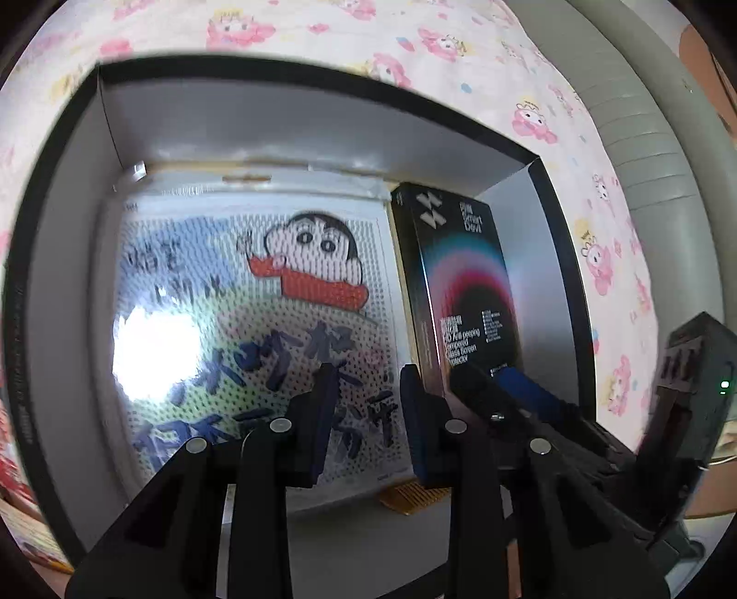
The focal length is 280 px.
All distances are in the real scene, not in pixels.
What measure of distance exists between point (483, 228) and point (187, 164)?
21.7 centimetres

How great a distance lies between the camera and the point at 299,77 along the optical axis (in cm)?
9.4

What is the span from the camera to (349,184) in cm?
16.7

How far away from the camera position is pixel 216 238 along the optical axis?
11.9 cm

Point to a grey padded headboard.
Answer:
[645, 138]

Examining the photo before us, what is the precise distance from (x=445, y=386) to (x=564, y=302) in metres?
0.11

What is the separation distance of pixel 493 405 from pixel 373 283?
8.8 centimetres

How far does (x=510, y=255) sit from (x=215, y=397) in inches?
9.38

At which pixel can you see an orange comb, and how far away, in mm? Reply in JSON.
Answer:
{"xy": [410, 497], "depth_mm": 149}

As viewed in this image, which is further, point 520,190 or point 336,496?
point 520,190

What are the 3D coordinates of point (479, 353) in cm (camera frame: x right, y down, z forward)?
(7.9, 3.6, 18.6)

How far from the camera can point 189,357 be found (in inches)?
4.17

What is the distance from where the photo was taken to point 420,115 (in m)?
0.13

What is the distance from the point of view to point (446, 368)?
16.7 cm

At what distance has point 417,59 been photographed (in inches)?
10.15

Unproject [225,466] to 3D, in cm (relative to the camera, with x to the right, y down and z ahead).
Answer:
(-4.1, 4.8, 6.6)

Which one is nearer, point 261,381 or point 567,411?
point 261,381

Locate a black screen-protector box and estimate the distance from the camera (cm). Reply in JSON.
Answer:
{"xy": [461, 285], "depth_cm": 18.7}

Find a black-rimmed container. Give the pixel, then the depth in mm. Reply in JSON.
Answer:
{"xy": [277, 69], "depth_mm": 87}

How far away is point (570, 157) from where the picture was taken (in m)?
0.31

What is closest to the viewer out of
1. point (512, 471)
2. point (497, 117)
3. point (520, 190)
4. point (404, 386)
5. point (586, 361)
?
point (512, 471)
